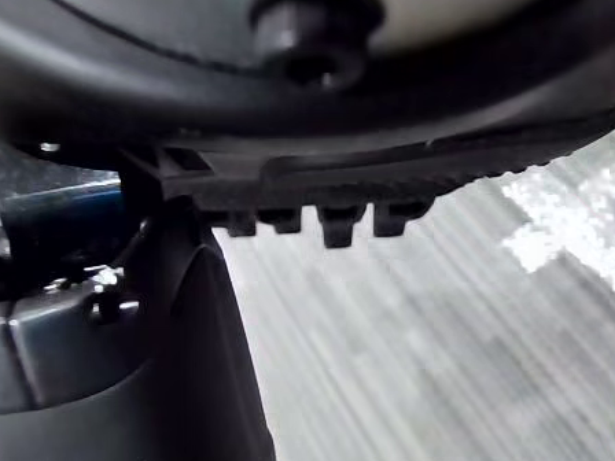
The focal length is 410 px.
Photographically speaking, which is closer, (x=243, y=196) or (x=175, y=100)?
(x=175, y=100)

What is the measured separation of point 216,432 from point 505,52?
0.072 metres

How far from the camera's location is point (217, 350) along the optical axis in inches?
2.88

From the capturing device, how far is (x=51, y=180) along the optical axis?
2.31 inches

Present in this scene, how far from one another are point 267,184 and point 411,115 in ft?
0.087

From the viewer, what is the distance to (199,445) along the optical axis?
6.6cm

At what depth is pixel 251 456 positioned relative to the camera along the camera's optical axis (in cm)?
8.1

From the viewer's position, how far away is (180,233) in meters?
0.066

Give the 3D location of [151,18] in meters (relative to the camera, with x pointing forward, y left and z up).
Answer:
(0.048, 0.018, 0.024)

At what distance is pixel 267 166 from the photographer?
0.067m

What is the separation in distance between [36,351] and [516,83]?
7.1 centimetres

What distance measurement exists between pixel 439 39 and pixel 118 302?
0.173ft

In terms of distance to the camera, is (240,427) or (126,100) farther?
(240,427)

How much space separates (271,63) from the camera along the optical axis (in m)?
0.051

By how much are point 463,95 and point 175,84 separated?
0.037m

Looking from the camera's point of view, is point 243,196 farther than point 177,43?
Yes

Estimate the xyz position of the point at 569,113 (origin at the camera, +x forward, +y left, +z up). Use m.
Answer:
(0.066, -0.038, 0.017)

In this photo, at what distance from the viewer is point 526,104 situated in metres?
0.061

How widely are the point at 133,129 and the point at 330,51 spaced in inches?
1.07

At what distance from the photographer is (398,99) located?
0.056 metres

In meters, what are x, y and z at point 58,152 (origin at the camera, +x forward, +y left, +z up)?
(0.059, 0.037, 0.011)
